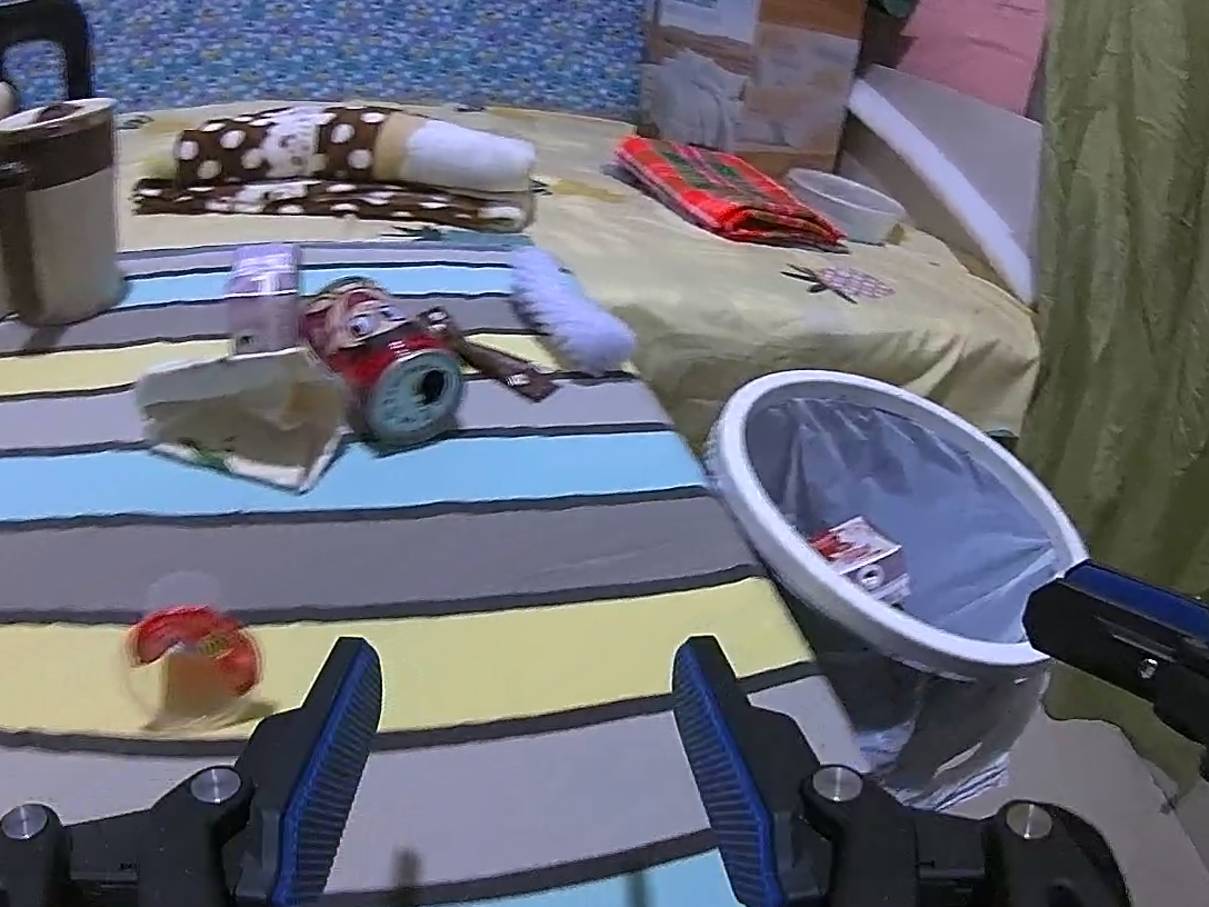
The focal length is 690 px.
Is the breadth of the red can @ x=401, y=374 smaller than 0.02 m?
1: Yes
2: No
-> 2
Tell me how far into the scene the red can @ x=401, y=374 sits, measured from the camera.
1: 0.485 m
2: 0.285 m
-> 2
